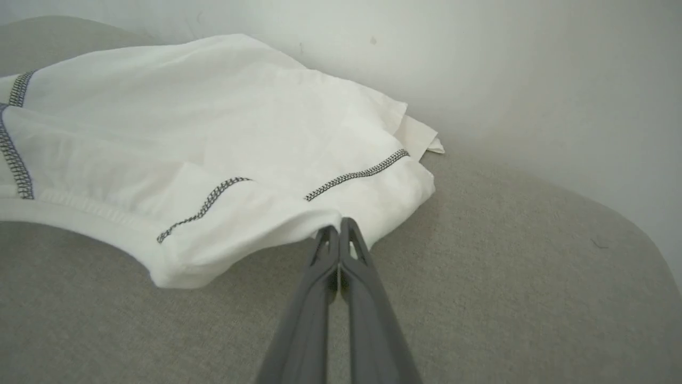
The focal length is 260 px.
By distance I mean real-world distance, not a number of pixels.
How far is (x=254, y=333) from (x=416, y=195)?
143 millimetres

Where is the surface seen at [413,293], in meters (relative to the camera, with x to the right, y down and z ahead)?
(0.055, 0.075, 0.191)

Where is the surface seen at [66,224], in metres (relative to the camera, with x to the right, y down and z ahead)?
(-0.161, 0.020, 0.150)

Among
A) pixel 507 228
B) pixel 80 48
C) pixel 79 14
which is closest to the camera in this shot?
pixel 507 228

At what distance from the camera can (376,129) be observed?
0.804ft

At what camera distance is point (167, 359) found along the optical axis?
5.98 inches

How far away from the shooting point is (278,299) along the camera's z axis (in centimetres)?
17.9

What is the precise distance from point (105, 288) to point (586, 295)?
0.368m

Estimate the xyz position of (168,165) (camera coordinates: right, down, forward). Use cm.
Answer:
(-11.8, -1.8, 18.1)

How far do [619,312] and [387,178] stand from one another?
23.2 cm

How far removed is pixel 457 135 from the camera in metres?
0.437

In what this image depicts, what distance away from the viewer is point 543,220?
0.258 m

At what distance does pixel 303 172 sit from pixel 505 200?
20.8 cm

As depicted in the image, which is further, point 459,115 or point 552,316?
point 459,115

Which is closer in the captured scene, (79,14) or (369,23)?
(369,23)

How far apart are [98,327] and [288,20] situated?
0.451 metres

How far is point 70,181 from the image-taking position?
6.23 inches

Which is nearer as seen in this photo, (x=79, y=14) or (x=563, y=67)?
(x=563, y=67)

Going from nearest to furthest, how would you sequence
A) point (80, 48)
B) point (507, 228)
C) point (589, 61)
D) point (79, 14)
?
point (507, 228) < point (589, 61) < point (80, 48) < point (79, 14)

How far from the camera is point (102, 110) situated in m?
0.238

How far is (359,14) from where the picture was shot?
0.369 meters

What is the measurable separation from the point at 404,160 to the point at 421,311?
11.3 cm

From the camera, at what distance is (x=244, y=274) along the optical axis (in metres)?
0.183
